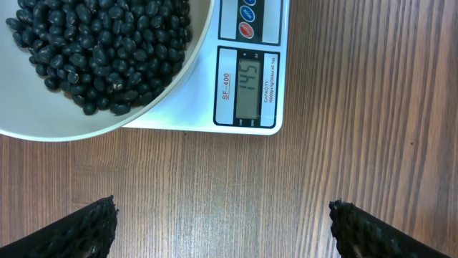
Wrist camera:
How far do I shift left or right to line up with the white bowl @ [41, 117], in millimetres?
left 118
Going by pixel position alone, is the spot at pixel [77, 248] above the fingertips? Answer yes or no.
no
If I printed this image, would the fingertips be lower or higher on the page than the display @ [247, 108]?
lower
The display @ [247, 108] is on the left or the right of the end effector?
right
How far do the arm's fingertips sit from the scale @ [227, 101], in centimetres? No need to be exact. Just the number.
12
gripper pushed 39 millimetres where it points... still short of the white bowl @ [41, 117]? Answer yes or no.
yes
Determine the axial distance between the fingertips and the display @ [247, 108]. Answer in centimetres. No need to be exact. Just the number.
12
